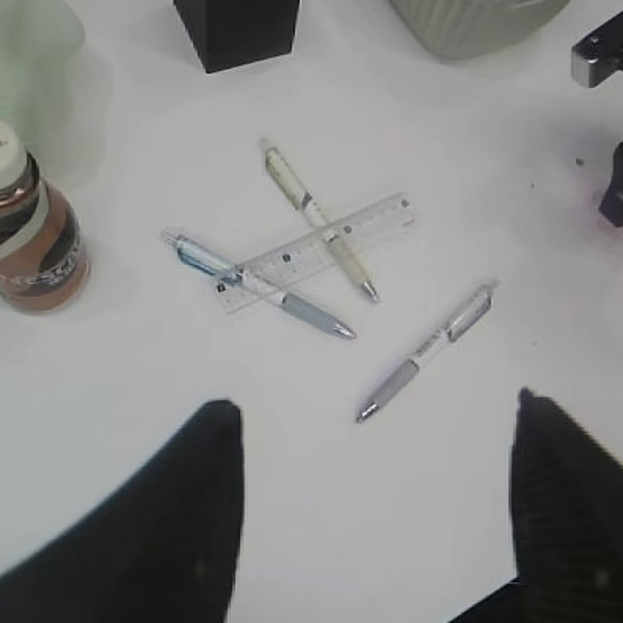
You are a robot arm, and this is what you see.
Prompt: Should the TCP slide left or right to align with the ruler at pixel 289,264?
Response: Left.

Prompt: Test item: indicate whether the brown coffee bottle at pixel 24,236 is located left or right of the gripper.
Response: Left.

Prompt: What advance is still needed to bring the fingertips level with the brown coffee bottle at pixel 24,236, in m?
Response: 0.279 m.

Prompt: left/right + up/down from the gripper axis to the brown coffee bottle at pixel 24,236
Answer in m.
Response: 0.183 m left / 0.066 m down.

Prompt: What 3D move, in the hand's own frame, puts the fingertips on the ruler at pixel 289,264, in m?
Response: 0.058 m left / 0.130 m down / 0.397 m forward.

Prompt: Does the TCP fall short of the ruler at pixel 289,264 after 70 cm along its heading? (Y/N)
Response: N.

